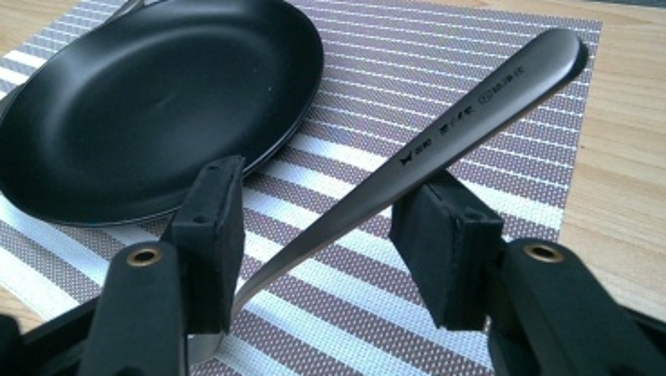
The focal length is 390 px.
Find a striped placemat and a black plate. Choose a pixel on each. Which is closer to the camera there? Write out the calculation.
Striped placemat: pixel (338, 320), depth: about 16.2 cm
Black plate: pixel (179, 91), depth: about 26.6 cm
Depths: 16.2 < 26.6
Answer: striped placemat
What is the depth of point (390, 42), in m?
0.270
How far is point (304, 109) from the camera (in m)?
0.206
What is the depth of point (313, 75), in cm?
22.5
